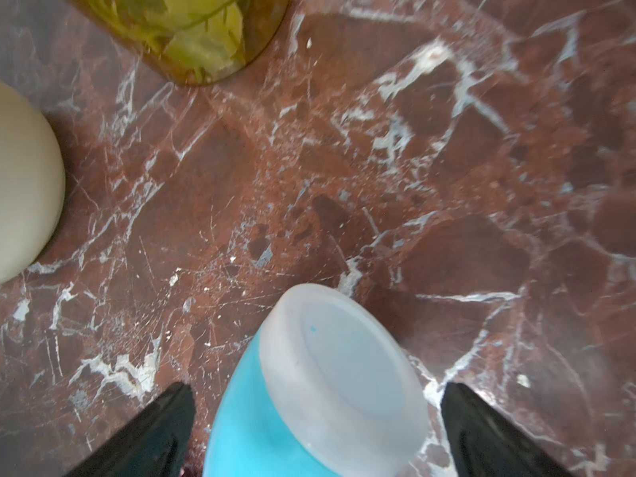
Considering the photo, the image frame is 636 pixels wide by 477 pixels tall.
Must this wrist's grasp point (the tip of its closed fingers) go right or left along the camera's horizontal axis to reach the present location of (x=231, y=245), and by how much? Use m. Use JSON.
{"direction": "left", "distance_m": 0.065}

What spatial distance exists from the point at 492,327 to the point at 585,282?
0.186 feet

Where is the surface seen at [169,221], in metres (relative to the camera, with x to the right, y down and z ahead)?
(-0.119, -0.013, 0.214)

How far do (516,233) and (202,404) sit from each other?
9.50 inches

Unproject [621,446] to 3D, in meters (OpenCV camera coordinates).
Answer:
(0.167, 0.107, 0.148)

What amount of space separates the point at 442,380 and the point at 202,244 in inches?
7.44

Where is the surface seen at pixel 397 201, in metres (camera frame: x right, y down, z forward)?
(0.053, -0.023, 0.181)

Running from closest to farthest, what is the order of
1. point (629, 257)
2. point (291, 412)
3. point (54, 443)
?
point (291, 412), point (629, 257), point (54, 443)

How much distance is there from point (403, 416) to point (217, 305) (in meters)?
0.144

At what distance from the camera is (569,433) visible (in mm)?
153

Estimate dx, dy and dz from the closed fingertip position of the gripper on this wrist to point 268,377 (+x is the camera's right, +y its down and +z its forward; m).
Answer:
(-0.019, -0.002, 0.008)

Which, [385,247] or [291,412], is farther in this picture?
[385,247]

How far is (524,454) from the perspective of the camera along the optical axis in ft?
0.206

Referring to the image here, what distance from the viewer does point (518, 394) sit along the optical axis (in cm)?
15.9

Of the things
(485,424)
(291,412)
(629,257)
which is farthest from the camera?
(629,257)

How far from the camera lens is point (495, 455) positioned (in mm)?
69

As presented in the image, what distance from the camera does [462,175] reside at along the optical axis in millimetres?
174

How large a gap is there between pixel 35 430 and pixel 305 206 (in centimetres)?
29.2

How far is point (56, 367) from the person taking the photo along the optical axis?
226mm

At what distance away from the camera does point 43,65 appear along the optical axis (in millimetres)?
251

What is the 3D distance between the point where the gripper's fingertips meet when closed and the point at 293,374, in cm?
1.0

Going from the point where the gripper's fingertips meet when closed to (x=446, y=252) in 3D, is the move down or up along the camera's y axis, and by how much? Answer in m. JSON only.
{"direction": "up", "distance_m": 0.043}

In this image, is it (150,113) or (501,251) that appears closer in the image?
(501,251)

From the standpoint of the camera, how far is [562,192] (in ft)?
0.532

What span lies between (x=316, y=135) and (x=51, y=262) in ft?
0.832

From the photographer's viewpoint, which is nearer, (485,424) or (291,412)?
(485,424)

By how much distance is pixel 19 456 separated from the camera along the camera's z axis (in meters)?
0.227
